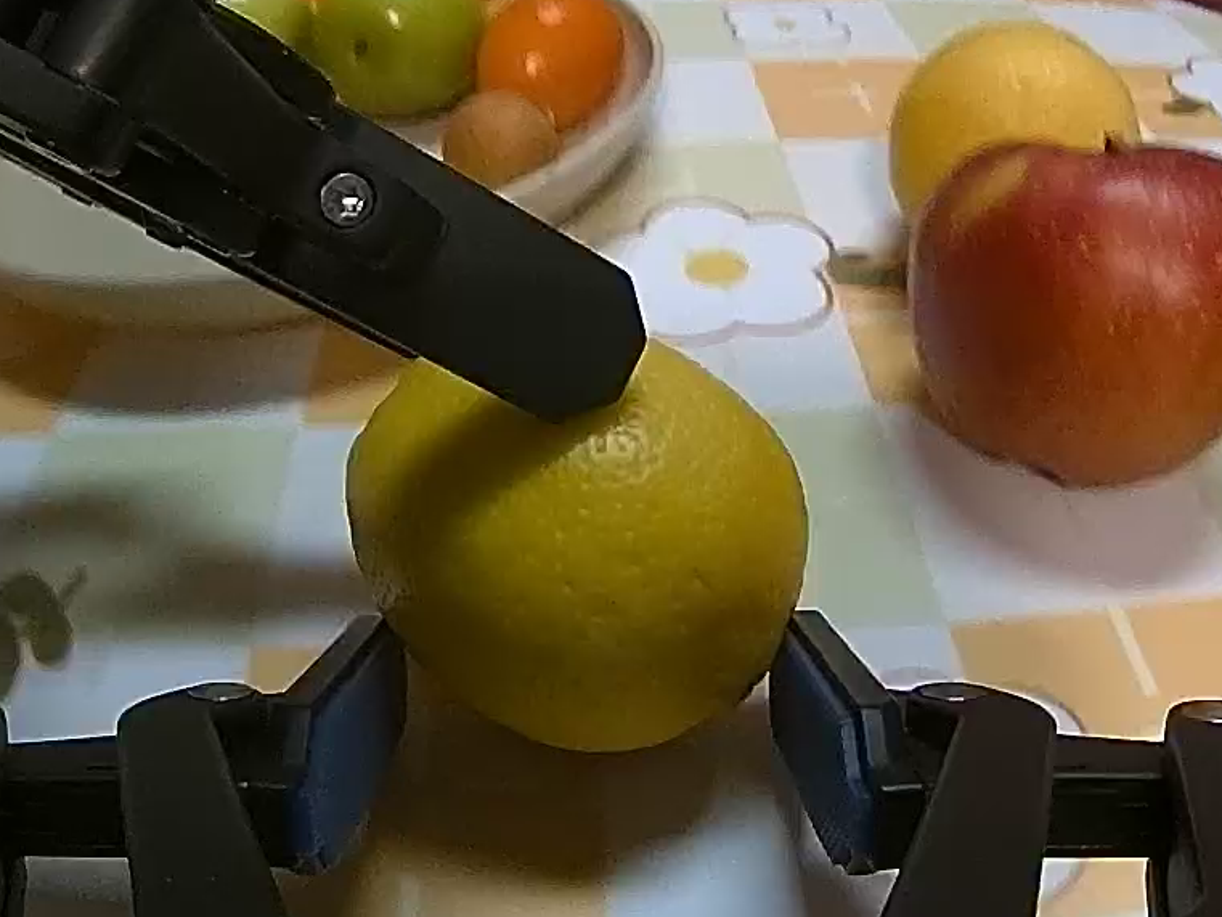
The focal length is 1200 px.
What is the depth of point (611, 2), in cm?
31.7
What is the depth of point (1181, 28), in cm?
37.7
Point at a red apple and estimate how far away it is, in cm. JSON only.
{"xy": [1102, 307], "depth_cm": 16.6}
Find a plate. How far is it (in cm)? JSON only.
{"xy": [164, 293], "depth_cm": 22.9}
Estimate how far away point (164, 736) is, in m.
0.087
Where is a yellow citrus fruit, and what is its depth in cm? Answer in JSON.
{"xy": [593, 582], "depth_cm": 11.8}
